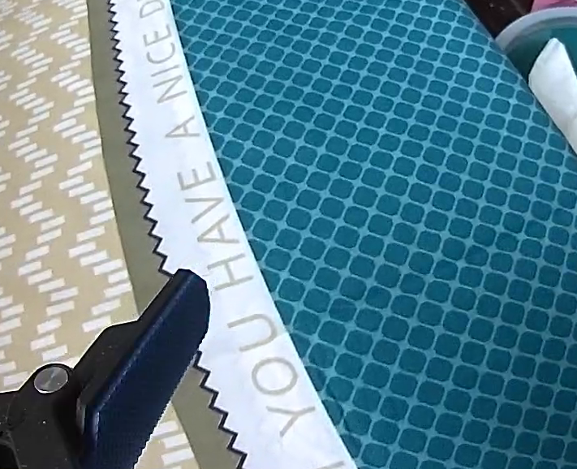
Given 0.4 m, is the surface at <376, 137> nearer the camera than that? (yes/no)
Answer:
yes
Would the teal tablecloth at <388, 182> be more than 0.4 m from the camera in this shot? (yes/no)
Answer:
no
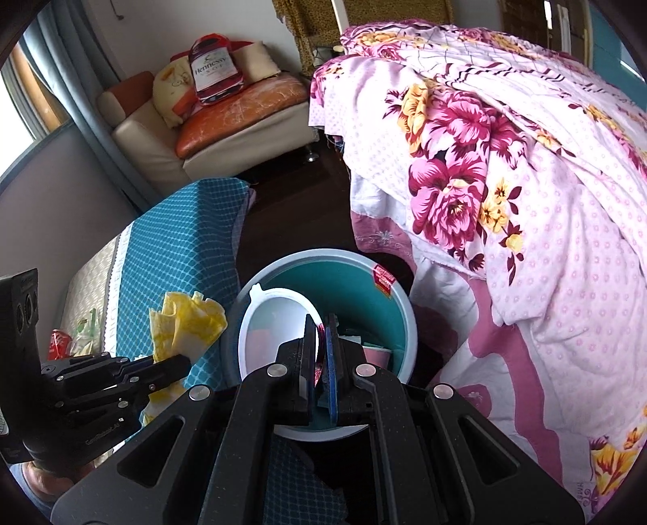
Given 0.2 m, is the white lid at <267, 323> nearer the camera than that? (yes/no)
Answer:
yes
Would the surface at <273, 64> be more than 2 m from the camera in this shot? (yes/no)
Answer:
no
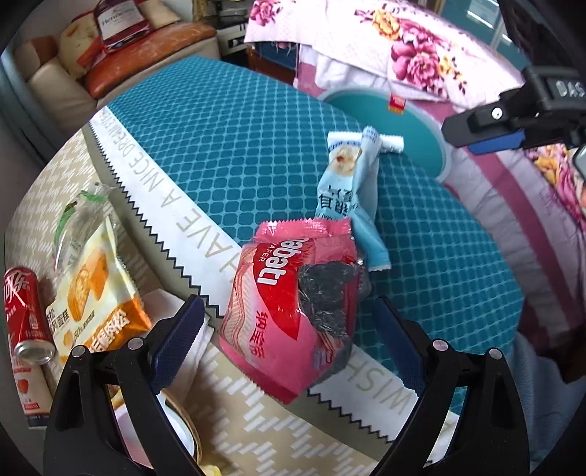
Given 0.1 m, is the surface at <262, 192> nearer the camera than that? (yes/no)
Answer:
no
Would the wafer wrapper at <293, 311> be more than 0.17 m from the camera in this shot? (yes/no)
Answer:
no
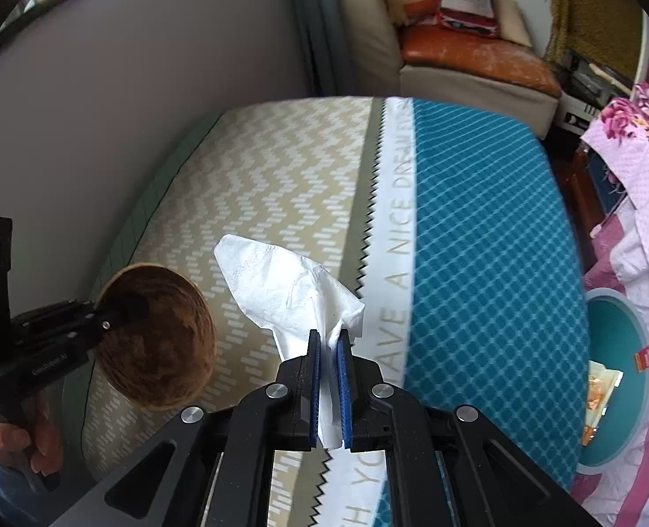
Given 0.1 m, is the bed at <487, 251> nearer the camera than that? (yes/no)
Answer:
no
Would the white crumpled tissue at <283, 286> be more than 0.09 m from the camera in this shot? (yes/no)
Answer:
yes
